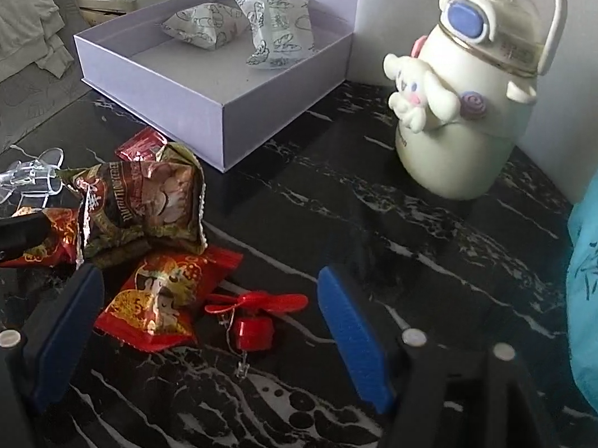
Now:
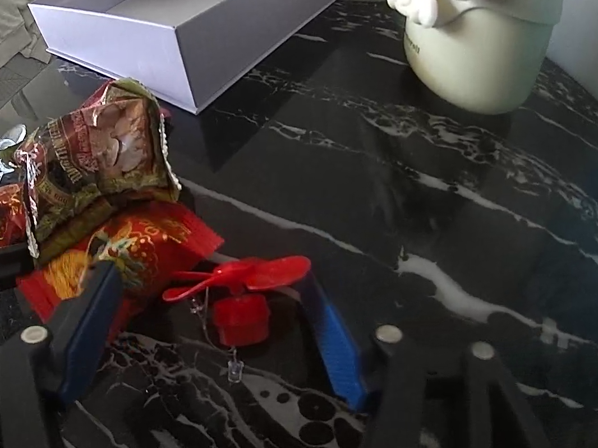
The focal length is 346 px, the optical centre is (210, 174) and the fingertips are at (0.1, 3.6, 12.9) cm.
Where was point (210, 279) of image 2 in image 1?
[238, 303]
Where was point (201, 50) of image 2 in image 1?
[236, 124]
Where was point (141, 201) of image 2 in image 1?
[173, 247]
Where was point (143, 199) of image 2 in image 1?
[175, 247]
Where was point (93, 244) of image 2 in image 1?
[138, 280]
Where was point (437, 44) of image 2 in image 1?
[421, 144]
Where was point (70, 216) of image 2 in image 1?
[115, 245]
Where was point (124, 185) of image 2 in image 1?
[163, 233]
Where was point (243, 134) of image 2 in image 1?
[259, 194]
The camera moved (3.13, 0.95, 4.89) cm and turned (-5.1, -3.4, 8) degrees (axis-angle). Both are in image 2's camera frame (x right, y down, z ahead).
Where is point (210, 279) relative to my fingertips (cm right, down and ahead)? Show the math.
Match in image 1: (238, 303)
Lens distortion: small
Corrected for the turn = (238, 303) rotated by (5.1, 3.4, -8) degrees = (273, 264)
Disparity in x = 273 - 210 = 63 px
Pixels from centre = 273 - 210 = 63 px
Depth = (focal length * move right - pixels from centre * move ahead) / disparity = (346 * 3.13 - 63 * 4.89) / 63 = (1082.98 - 308.07) / 63 = 774.91 / 63 = 12.3 cm
Right of the camera ≈ 0.0 cm
Down from the camera ≈ 3.9 cm
From the fingertips = (right, down, depth) - fingertips = (0.0, 3.9, 12.3) - (0.1, 3.6, 12.9) = (-0.1, 0.3, -0.6) cm
Would the fingertips close on that exact spot? yes
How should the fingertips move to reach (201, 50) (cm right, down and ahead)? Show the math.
Match in image 1: (236, 124)
Lens distortion: small
Corrected for the turn = (236, 124) rotated by (5.1, 3.4, -8) degrees = (248, 87)
Disparity in x = 248 - 201 = 47 px
Pixels from centre = 248 - 210 = 38 px
Depth = (focal length * move right - pixels from centre * move ahead) / disparity = (346 * 3.13 - 38 * 4.89) / 47 = (1082.98 - 185.82) / 47 = 897.16 / 47 = 19.1 cm
Right of the camera ≈ -0.5 cm
Down from the camera ≈ -7.1 cm
From the fingertips = (right, down, depth) - fingertips = (-0.5, -7.1, 19.1) - (0.1, 3.6, 12.9) = (-0.6, -10.7, 6.2) cm
Would the fingertips close on that exact spot? no
